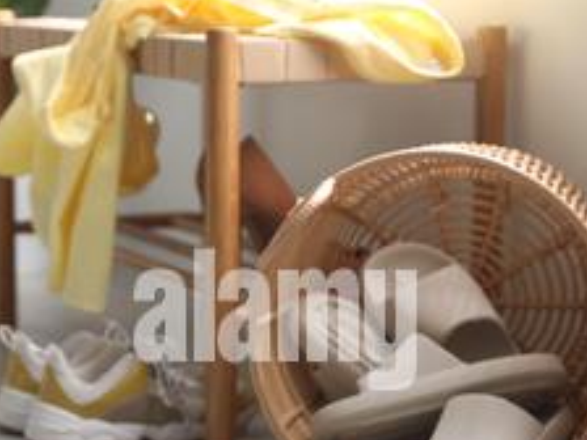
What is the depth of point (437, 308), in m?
1.991
